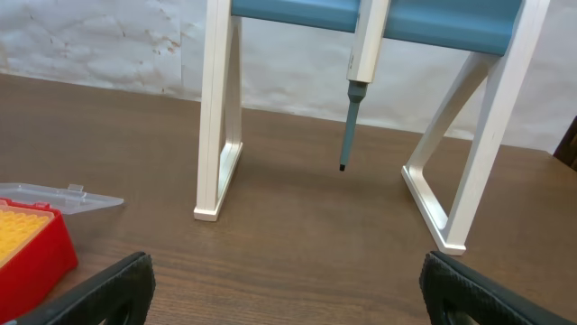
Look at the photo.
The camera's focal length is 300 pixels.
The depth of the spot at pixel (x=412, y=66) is 56 cm.
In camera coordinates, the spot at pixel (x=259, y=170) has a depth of 43 cm.
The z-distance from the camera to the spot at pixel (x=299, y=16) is 27 cm.
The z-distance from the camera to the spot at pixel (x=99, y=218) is 31 cm.
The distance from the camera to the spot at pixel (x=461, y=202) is 32 cm.
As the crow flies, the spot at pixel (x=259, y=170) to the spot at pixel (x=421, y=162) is 24 cm.
